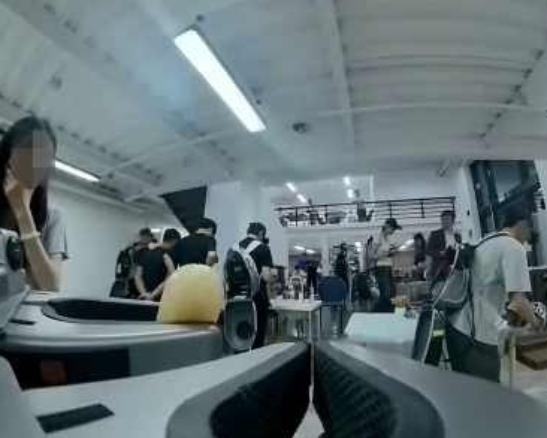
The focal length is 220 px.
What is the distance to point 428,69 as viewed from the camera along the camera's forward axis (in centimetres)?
164.6

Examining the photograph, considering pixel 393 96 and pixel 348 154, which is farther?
pixel 348 154

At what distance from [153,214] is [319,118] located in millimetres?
4713

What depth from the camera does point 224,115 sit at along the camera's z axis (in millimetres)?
2682

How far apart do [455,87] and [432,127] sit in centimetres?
77.7

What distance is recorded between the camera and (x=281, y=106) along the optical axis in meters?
2.487

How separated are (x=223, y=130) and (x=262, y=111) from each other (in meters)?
0.671

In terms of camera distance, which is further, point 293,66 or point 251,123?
point 251,123

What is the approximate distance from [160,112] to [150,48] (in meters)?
0.833

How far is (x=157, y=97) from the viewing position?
2.352 metres

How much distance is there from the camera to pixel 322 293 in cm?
340.2

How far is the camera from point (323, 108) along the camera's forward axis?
2441mm

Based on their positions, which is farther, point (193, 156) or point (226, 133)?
point (193, 156)

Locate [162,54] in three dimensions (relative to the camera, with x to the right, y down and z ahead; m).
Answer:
(-1.068, -1.506, 1.791)

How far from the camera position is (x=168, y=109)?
2.543 m

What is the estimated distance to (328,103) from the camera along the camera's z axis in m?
2.360

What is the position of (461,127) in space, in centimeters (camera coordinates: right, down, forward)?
(247.1, -128.8, 231.7)

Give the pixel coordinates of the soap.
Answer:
(187, 293)
